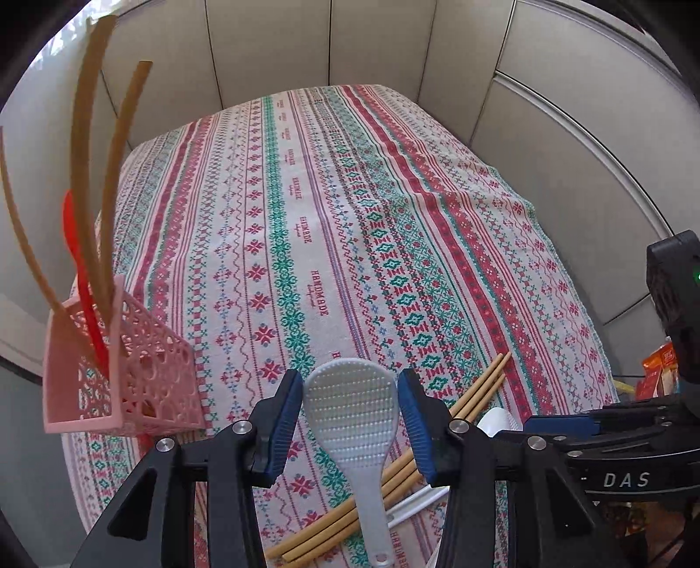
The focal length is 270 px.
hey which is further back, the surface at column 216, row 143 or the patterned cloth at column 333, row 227 the surface at column 216, row 143
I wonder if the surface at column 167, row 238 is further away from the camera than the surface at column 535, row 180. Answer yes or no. no
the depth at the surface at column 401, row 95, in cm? 43 cm
